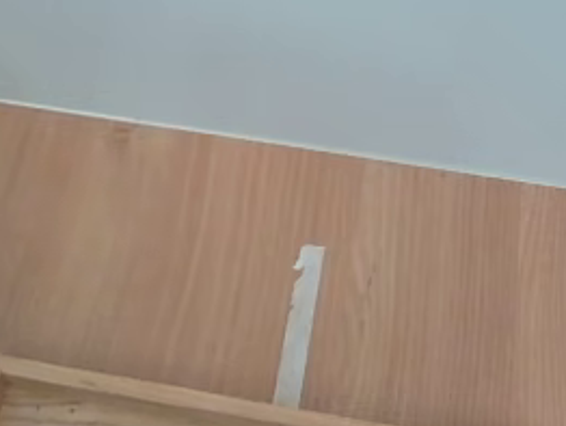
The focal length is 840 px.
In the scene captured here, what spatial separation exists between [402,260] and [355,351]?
0.182 feet

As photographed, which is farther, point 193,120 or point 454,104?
point 193,120

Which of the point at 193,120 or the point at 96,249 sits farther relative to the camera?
the point at 193,120

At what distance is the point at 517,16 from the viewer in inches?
13.77

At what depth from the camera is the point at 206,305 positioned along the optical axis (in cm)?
40.6

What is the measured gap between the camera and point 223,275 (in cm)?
41.5

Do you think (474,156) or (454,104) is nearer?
(454,104)

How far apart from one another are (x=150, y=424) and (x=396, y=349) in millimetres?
119

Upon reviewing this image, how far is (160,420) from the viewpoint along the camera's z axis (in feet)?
1.203

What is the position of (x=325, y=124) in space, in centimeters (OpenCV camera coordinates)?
(2.2, -4.5, 43.6)

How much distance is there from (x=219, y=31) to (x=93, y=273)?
5.19 inches

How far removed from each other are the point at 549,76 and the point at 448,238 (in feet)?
0.317

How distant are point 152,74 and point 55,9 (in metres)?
0.055

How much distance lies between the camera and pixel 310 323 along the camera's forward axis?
1.318ft

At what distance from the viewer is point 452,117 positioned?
1.352 ft

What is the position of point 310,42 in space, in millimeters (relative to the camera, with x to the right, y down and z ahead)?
(13, -77, 386)

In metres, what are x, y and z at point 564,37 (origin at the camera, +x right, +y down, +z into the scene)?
(0.120, -0.074, 0.354)

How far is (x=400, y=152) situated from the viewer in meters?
0.444

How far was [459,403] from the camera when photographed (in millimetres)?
381

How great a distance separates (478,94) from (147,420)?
0.213 m

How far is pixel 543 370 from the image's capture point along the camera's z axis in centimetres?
38.9
